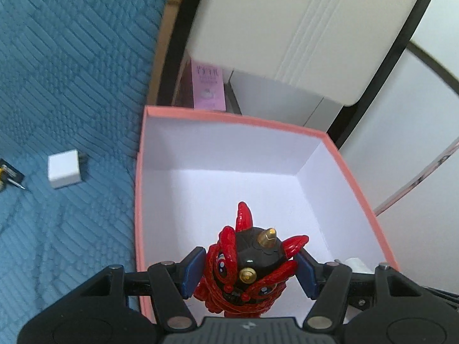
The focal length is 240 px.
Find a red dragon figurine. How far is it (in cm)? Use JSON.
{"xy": [249, 266], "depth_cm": 12.2}
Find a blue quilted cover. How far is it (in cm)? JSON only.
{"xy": [75, 61], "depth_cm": 19.5}
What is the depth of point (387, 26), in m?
0.22
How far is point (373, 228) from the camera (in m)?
0.27
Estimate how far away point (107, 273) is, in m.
0.08
